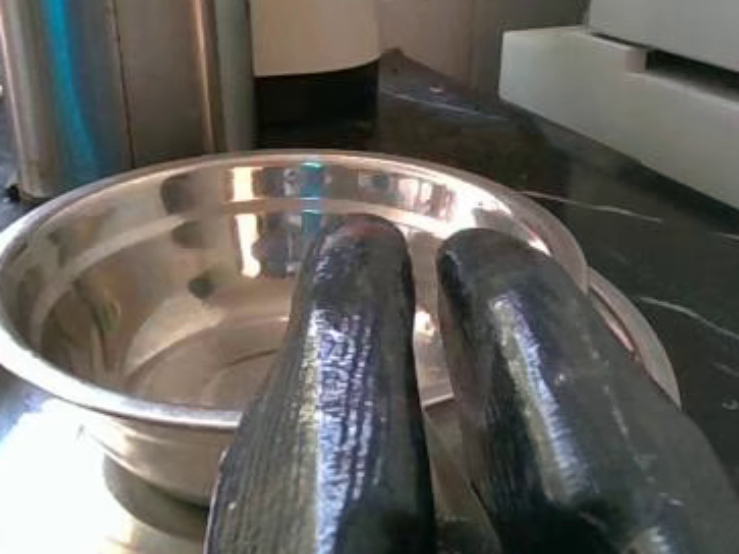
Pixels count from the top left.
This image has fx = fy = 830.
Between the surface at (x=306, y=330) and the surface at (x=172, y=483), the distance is 120 millimetres.
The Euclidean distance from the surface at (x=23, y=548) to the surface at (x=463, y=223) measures 133 millimetres.
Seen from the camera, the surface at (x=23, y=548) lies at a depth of 167 millimetres.
